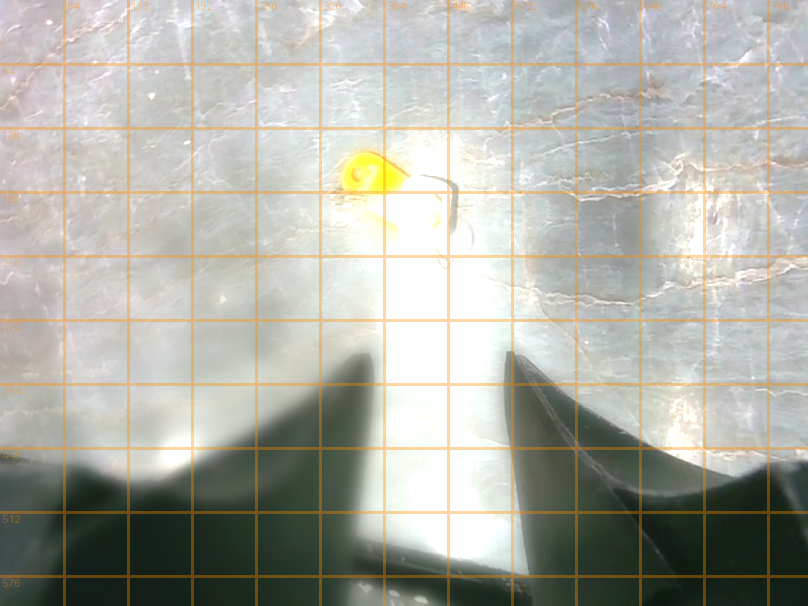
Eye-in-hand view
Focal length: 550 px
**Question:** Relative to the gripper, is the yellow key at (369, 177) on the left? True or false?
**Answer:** True

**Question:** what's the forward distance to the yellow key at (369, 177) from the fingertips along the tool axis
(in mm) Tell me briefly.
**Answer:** Around 97 millimetres forward.

